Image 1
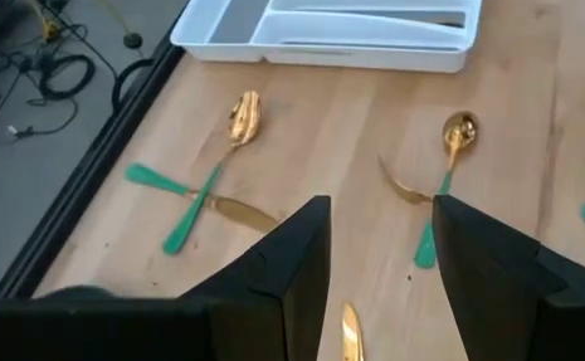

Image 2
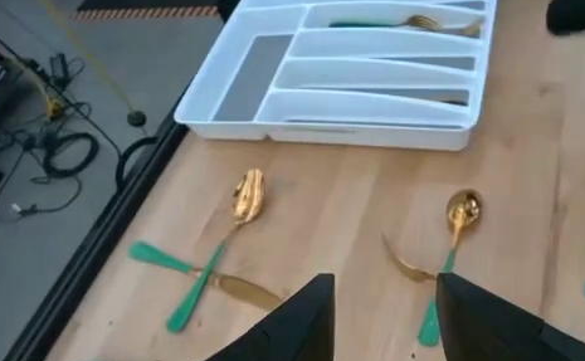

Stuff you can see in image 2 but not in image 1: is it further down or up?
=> up
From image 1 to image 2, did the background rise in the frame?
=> no
